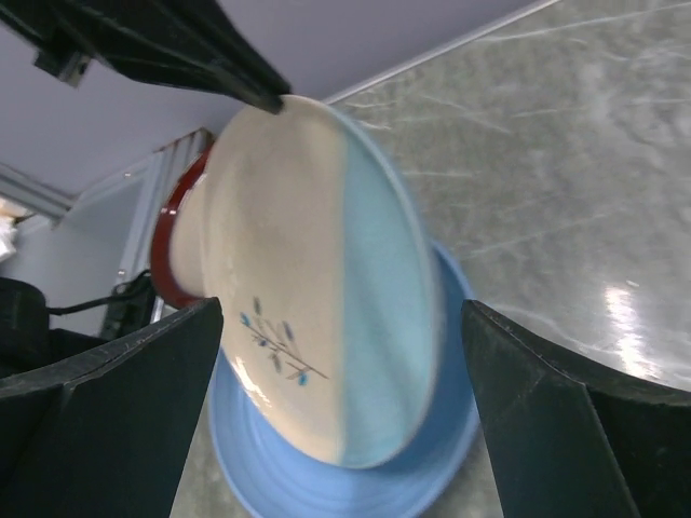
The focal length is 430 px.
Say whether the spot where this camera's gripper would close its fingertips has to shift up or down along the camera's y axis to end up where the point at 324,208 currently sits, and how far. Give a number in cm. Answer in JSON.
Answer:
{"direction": "up", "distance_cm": 4.2}

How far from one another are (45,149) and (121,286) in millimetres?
258

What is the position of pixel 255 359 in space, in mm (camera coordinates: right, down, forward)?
(-63, 67, 274)

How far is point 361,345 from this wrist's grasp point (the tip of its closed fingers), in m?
0.069

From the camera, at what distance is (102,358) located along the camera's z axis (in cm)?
9.1

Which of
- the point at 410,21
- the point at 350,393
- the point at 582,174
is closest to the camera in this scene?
the point at 350,393

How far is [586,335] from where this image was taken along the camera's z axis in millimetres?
221

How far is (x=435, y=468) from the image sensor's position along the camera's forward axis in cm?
21.5

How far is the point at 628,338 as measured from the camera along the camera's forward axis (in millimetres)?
211

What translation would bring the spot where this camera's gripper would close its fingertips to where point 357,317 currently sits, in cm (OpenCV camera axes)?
(0.7, 1.2, 6.1)

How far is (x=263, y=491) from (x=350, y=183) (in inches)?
7.87

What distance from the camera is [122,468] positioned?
0.291 feet

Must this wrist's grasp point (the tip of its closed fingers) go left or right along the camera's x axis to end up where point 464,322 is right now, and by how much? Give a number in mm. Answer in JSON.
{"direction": "right", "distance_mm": 44}

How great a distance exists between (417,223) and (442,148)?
16.8cm

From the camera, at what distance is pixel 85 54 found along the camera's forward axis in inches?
7.63

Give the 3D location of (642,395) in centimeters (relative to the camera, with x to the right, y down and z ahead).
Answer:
(4.7, 2.2, 6.8)

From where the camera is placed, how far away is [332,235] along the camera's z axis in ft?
0.699

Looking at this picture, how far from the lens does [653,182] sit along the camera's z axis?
0.234 meters

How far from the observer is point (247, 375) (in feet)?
0.914

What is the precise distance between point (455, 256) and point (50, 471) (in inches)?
9.55

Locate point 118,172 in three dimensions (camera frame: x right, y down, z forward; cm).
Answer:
(-33.1, -11.9, 59.2)

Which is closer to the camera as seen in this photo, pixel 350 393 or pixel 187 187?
pixel 350 393

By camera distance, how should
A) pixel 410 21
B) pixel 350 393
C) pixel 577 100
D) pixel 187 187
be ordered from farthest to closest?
1. pixel 187 187
2. pixel 410 21
3. pixel 577 100
4. pixel 350 393

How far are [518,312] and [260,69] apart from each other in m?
0.188

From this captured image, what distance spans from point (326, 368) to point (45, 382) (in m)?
0.168

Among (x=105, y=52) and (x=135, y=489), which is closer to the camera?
(x=135, y=489)

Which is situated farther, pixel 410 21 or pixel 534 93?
pixel 410 21
